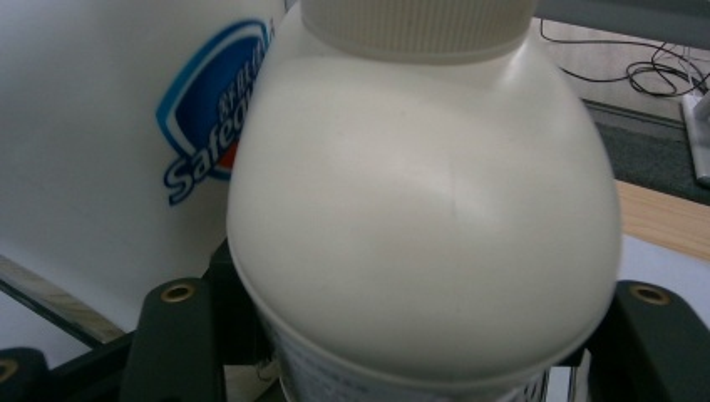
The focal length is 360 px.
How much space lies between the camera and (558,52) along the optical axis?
170.1 cm

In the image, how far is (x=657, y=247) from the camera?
261 mm

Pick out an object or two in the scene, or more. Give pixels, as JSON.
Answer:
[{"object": "tall white plastic bottle", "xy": [101, 151]}, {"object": "cream round-shouldered bottle", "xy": [424, 208]}]

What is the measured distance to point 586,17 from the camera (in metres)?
1.310

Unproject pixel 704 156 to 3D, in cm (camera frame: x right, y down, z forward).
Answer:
(120.2, -15.5, 123.9)

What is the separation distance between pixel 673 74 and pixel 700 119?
34.8 cm

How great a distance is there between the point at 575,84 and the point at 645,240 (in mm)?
1545

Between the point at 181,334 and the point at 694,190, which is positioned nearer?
the point at 181,334

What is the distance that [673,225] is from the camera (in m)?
0.295

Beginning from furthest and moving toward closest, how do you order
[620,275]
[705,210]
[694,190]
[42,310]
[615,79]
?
[615,79] → [694,190] → [705,210] → [620,275] → [42,310]

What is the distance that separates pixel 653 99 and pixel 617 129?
303mm

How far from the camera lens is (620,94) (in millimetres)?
1494

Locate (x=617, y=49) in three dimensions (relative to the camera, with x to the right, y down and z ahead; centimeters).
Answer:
(126.1, -72.9, 172.3)

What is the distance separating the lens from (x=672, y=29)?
48.35 inches

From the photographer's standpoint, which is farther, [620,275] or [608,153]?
[608,153]

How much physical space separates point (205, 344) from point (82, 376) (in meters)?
0.027

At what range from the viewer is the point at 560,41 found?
69.23 inches

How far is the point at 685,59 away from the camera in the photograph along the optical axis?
1.642m
